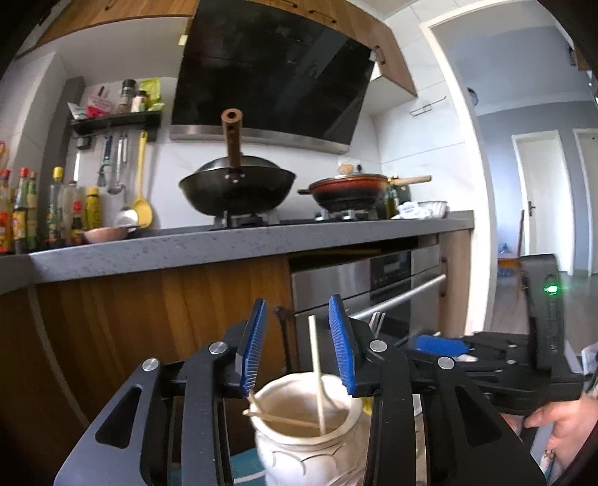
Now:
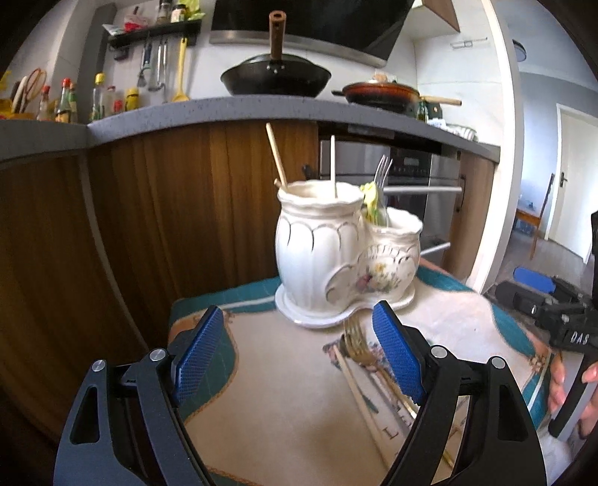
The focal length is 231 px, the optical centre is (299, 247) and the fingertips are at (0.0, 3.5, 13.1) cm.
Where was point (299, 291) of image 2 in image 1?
out of view
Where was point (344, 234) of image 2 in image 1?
[340, 455]
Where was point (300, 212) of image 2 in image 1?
[283, 446]
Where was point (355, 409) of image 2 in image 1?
out of view
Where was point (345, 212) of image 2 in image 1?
[340, 439]
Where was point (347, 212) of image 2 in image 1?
[342, 438]
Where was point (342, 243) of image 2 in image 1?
[339, 463]
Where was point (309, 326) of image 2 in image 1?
out of view
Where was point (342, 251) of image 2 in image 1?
[339, 468]
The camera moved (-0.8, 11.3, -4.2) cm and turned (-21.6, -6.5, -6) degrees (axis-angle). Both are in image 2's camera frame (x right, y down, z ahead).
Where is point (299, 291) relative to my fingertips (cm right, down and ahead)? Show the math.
In image 1: out of view, so can't triangulate
Estimated depth: about 22.9 cm
Right of the camera = (x - centre x) * depth / focal length = (299 - 299) * 22.9 / 231 = 0.0 cm
Down from the camera = (y - centre y) * depth / focal length = (291 - 247) * 22.9 / 231 = 4.4 cm
From the fingertips = (right, down, depth) - fingertips = (0.0, 4.4, 22.9) - (0.0, 3.5, 13.1) = (0.0, 0.9, 9.8) cm
Is that point where the fingertips would close? no
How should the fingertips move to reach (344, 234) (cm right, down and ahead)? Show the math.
In image 1: (340, 455)
Lens distortion: too large to triangulate
Estimated depth: about 20.0 cm
Right of the camera = (x - centre x) * depth / focal length = (344 - 299) * 20.0 / 231 = 3.9 cm
Down from the camera = (y - centre y) * depth / focal length = (234 - 247) * 20.0 / 231 = -1.1 cm
From the fingertips = (right, down, depth) - fingertips = (3.9, -1.1, 20.0) - (0.0, 3.5, 13.1) = (3.9, -4.6, 6.9) cm
Is that point where the fingertips would close? no
